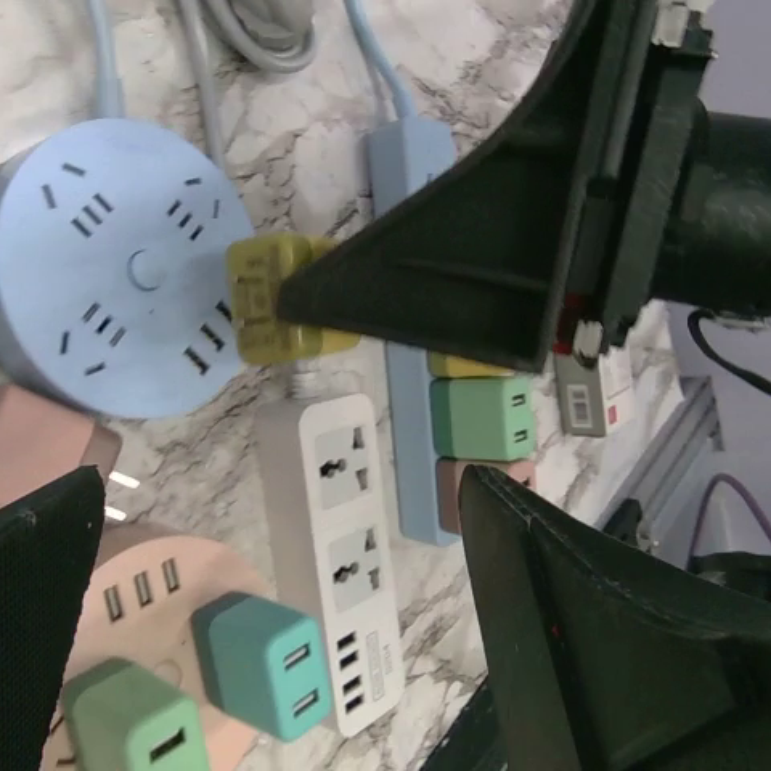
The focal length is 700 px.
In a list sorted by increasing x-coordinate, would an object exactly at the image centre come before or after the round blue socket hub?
after
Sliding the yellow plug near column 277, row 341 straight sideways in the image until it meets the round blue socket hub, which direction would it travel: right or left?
left
